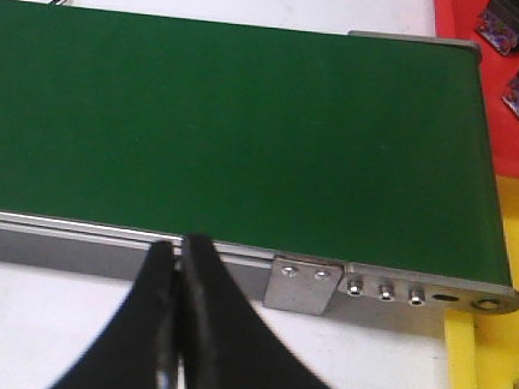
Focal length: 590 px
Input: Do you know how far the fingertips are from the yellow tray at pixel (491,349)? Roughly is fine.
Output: 11 inches
